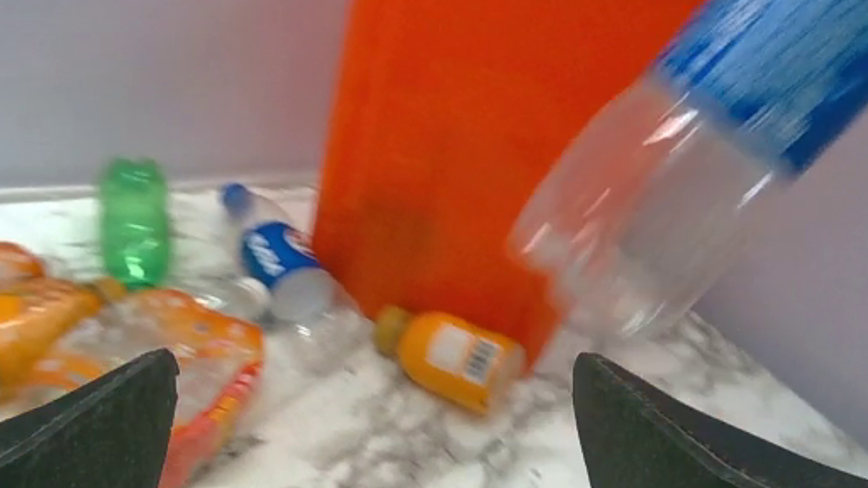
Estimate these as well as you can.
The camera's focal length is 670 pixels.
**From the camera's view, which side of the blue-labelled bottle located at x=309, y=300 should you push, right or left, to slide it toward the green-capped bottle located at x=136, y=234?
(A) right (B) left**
A

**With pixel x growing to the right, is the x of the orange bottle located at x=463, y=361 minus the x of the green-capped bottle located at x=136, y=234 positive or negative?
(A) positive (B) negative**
A

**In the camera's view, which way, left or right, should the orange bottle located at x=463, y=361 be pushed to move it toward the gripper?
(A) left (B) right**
A

